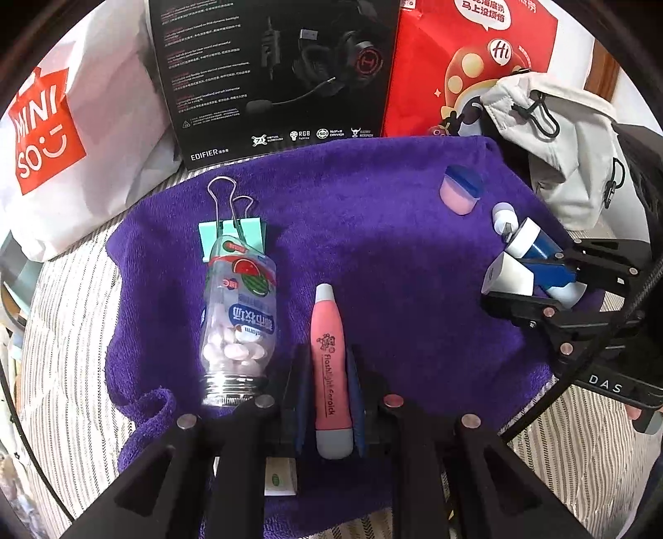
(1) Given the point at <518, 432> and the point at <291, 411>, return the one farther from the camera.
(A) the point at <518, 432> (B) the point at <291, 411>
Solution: (A)
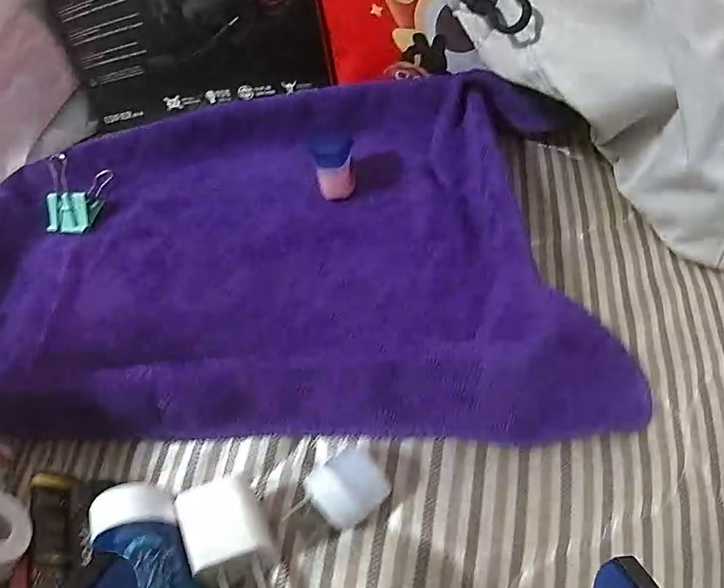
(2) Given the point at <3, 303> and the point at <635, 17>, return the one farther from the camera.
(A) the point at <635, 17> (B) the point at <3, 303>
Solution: (B)
